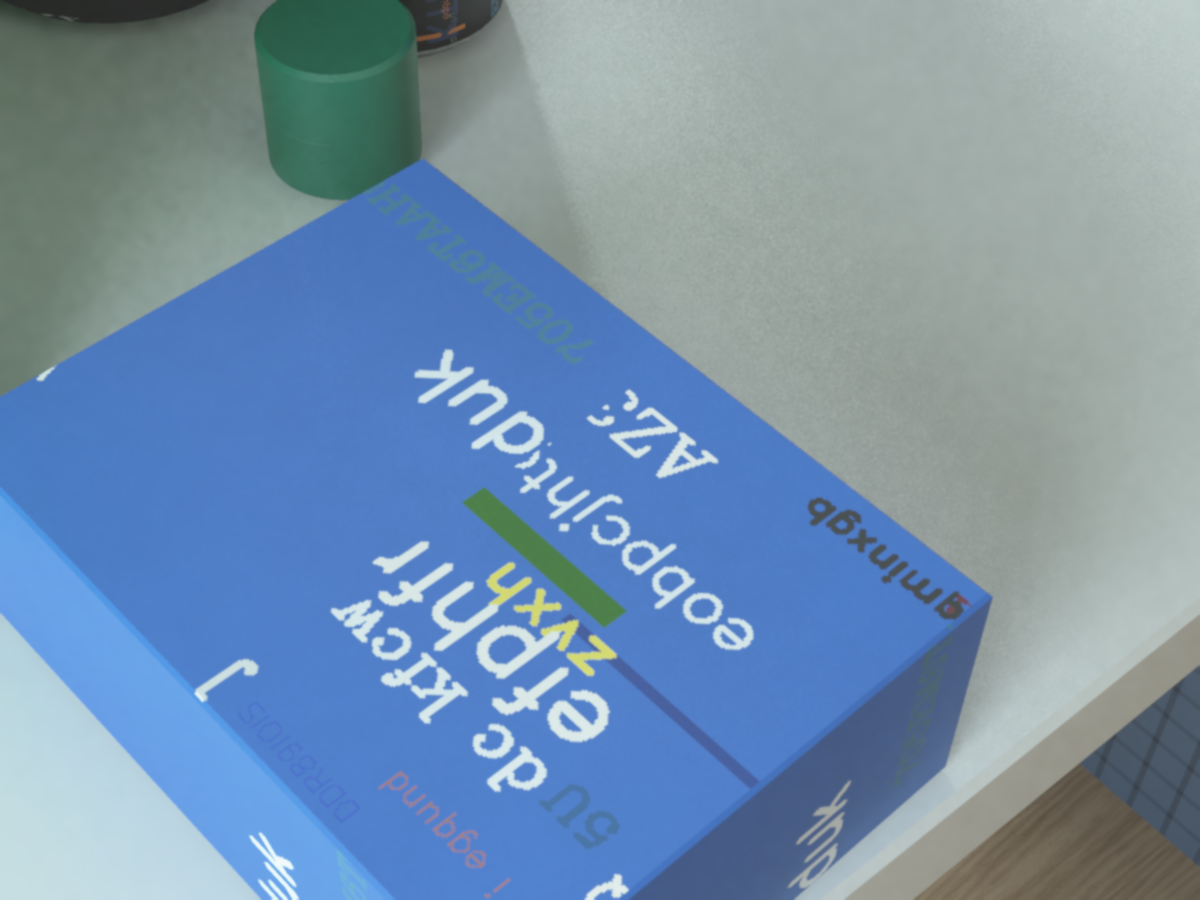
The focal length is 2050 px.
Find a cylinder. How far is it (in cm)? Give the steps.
Position in the image: (339, 93)
Endpoints: (262, 102), (418, 94)
Apparent size = sqrt((418 - 262)^2 + (102 - 94)^2) = 156 px
True size ≈ 3.5 cm
Depth = focal length * true size / apparent size = 2050 * 3.5 / 156 = 46.0 cm
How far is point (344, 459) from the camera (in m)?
0.350
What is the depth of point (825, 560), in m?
0.338
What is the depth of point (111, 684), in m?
0.354
